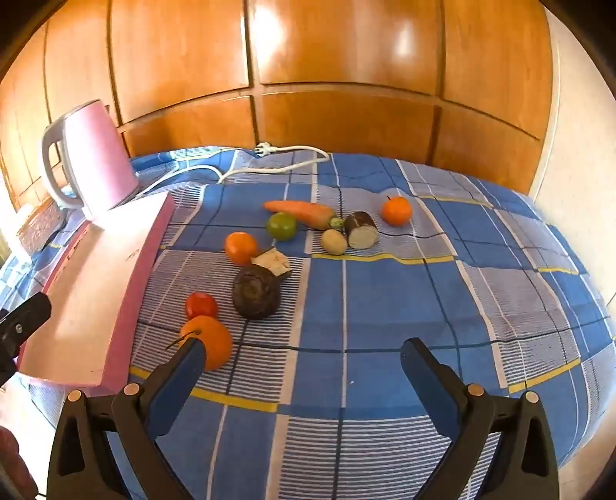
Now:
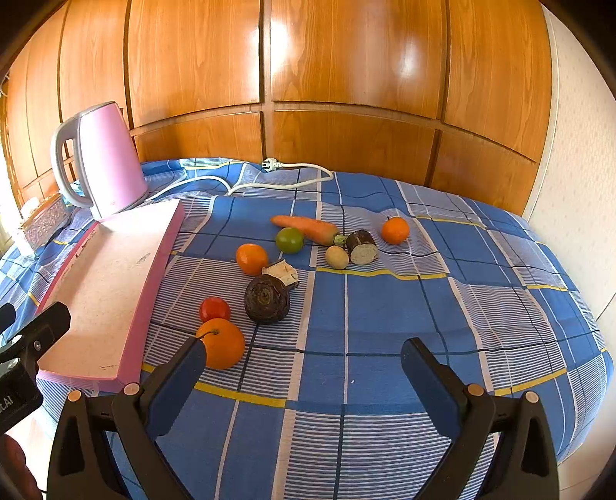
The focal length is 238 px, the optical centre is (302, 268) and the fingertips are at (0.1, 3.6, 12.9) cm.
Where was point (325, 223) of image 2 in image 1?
[320, 206]
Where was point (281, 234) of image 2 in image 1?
[272, 220]
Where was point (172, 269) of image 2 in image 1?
[161, 264]
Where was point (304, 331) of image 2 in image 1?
[298, 325]
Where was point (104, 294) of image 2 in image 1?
[93, 295]
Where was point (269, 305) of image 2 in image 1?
[257, 298]
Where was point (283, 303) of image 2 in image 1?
[272, 296]
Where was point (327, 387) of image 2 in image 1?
[324, 388]
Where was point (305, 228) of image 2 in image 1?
[299, 212]
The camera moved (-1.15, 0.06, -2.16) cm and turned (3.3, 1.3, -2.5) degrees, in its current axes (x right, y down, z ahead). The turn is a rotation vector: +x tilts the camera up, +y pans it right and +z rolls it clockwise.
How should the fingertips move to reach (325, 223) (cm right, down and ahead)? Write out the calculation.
Same point in image 1: (320, 206)
Lens distortion: small
Without the rotation = (320, 206) rotated by (-3.3, -1.3, 2.5) degrees = (317, 221)
Parallax in x = 317 - 325 = -8 px, too small to triangulate
Depth ≈ 30.0 cm
Right of the camera = (x - centre x) * depth / focal length = (325 - 302) * 30.0 / 238 = 2.9 cm
Down from the camera = (y - centre y) * depth / focal length = (223 - 268) * 30.0 / 238 = -5.7 cm
From the fingertips = (right, down, depth) - fingertips = (2.9, -5.7, 30.0) - (0.1, 3.6, 12.9) = (2.8, -9.3, 17.1) cm
Between the fingers? no
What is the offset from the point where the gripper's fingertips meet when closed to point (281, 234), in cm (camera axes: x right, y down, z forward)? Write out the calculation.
Same point in image 1: (272, 220)
Lens distortion: small
Without the rotation = (272, 220) rotated by (-3.3, -1.3, 2.5) degrees = (269, 233)
Parallax in x = 269 - 281 = -12 px
Pixels from centre = 269 - 302 = -33 px
Depth = (focal length * move right - pixels from centre * move ahead) / parallax = (238 * (-1.15) - (-33) * (-2.16)) / (-12) = (-273.7 - 71.28) / (-12) = -344.98 / (-12) = 28.7 cm
Right of the camera = (x - centre x) * depth / focal length = (281 - 302) * 28.7 / 238 = -2.5 cm
Down from the camera = (y - centre y) * depth / focal length = (234 - 268) * 28.7 / 238 = -4.1 cm
From the fingertips = (right, down, depth) - fingertips = (-2.5, -4.1, 28.7) - (0.1, 3.6, 12.9) = (-2.6, -7.7, 15.8) cm
Between the fingers? no
